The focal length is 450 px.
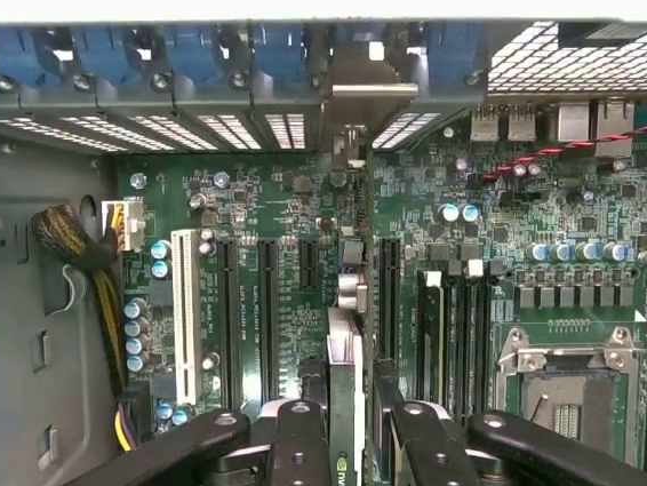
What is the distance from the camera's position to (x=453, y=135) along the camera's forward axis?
223 millimetres

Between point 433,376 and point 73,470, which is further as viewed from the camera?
point 433,376

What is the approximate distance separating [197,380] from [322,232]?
0.10 meters

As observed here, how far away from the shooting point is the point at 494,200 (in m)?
0.23

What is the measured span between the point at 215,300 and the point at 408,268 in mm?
99

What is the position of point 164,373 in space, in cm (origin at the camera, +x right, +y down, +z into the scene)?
(-8.1, 6.6, 22.7)

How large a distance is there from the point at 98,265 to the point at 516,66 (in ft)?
0.55

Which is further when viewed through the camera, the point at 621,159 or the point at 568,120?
the point at 621,159

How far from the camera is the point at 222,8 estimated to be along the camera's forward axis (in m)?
0.07

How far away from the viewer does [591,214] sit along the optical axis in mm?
231

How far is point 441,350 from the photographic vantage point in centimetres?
23.1

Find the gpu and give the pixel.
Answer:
(346, 413)

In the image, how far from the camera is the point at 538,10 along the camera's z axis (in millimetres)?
77

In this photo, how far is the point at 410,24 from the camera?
10.5cm

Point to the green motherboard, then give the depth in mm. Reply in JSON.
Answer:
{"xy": [295, 220], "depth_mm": 227}

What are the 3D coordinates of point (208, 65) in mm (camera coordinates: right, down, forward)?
(-27, -42, 106)

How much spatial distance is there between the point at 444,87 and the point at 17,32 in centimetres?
10.1

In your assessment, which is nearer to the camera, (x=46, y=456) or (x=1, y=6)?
(x=1, y=6)

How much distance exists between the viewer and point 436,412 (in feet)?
0.35
